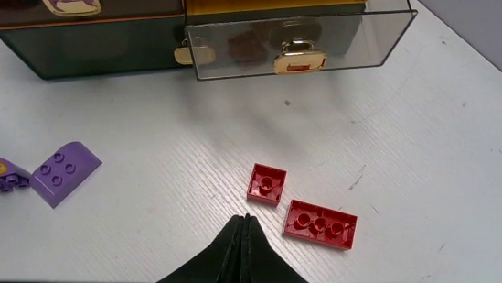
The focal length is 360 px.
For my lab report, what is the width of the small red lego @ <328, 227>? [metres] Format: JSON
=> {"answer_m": 0.032}
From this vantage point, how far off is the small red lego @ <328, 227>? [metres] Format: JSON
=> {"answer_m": 0.335}
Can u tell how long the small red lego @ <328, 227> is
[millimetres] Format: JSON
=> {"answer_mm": 65}
